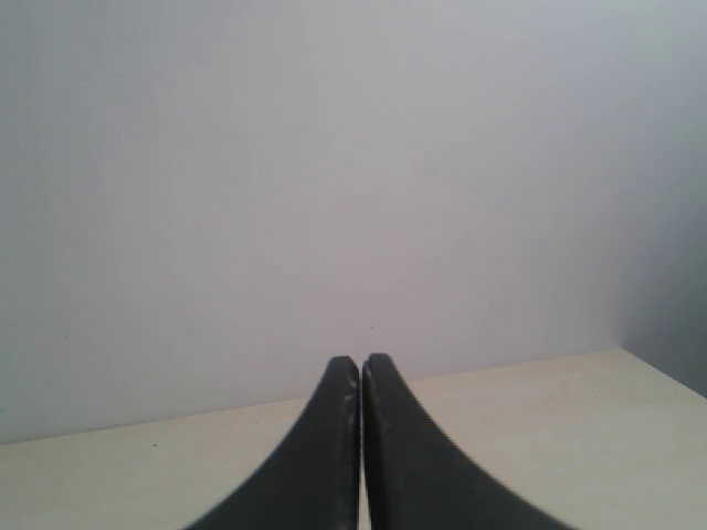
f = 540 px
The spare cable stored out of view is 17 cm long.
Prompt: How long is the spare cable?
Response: 17 cm

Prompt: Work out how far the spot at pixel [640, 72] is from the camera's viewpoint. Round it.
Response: Depth: 65 cm.

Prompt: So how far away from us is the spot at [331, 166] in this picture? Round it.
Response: The depth is 63 cm.

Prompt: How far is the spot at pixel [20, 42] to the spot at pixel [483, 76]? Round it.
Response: roughly 49 cm

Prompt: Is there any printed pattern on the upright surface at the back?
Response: No, it's plain

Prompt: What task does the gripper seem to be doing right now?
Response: No clear task is going on, as the gripper isn't holding anything and no objects are in view.

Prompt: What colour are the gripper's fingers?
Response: Dark grey or black

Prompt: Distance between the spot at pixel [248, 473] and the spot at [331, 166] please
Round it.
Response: Looks like 34 cm.

